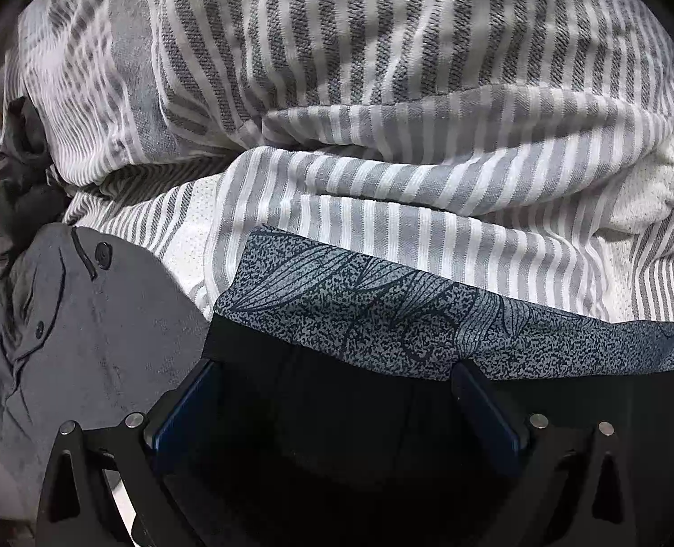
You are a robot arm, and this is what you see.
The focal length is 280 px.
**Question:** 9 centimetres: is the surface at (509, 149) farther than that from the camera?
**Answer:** yes

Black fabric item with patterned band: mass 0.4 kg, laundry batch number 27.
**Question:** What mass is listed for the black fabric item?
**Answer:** 0.4 kg

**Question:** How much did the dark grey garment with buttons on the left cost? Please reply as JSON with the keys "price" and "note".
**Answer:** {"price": null, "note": "The photo doesn't show what the garment cost, so I can't tell."}

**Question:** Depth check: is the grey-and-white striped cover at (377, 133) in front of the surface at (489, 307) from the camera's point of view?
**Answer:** no

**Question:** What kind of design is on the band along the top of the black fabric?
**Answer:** Leaf shapes on a speckled background

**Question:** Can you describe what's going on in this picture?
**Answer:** A gripper's two open fingers are over a black piece of fabric with a patterned band, lying beside a dark grey buttoned garment and rumpled grey-and-white striped fabric.

